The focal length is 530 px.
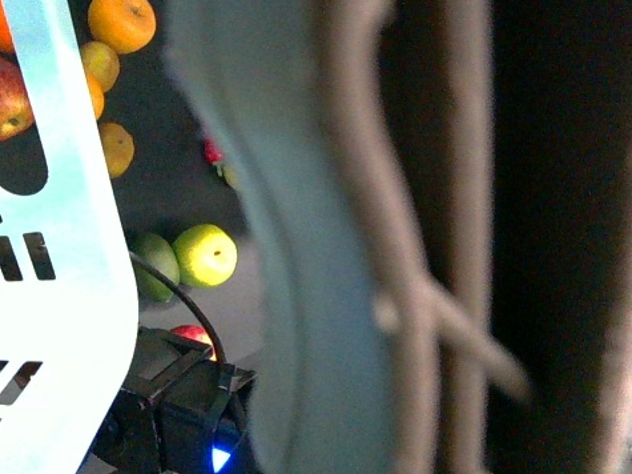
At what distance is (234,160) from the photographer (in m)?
0.08

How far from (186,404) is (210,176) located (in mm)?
511

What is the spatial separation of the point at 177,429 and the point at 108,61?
470mm

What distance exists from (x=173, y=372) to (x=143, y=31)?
0.49 m

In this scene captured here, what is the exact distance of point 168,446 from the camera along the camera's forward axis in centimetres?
33.4

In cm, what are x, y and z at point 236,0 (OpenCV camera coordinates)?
(-1.1, -3.1, 6.9)

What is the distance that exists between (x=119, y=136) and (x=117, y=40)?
0.439 ft

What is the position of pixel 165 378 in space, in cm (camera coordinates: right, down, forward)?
(-9.5, 8.9, 33.2)

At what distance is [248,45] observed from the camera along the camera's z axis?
0.07m

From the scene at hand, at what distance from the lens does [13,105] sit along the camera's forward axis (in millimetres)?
477

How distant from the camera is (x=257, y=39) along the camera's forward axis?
0.225ft

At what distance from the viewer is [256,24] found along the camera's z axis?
0.223ft

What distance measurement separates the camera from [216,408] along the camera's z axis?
0.32 m

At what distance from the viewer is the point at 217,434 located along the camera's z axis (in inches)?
12.58

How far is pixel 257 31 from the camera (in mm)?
68

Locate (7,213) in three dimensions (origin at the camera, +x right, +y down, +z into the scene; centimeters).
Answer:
(-13.4, -1.0, 22.4)
